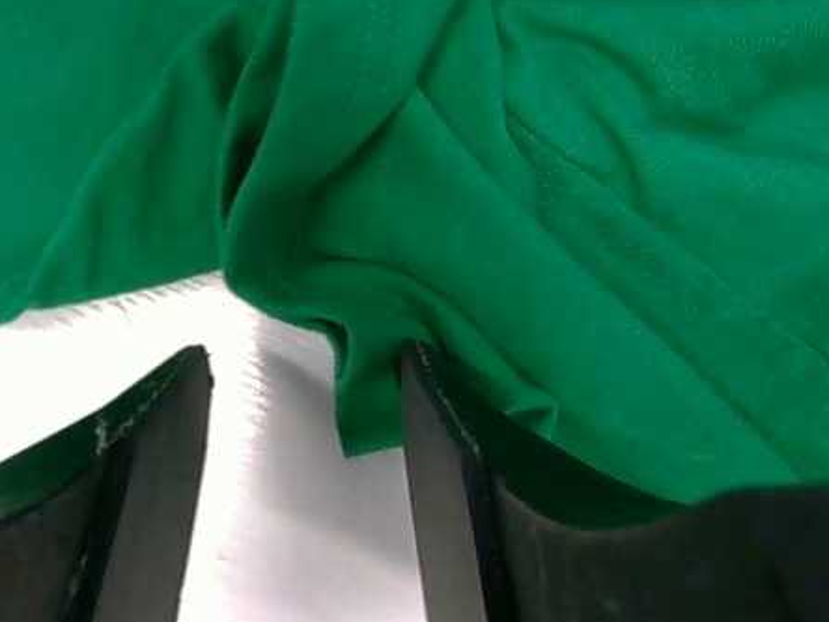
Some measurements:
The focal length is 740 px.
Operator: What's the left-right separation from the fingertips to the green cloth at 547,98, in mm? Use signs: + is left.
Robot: -49
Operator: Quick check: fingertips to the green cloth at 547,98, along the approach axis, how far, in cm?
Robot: 4
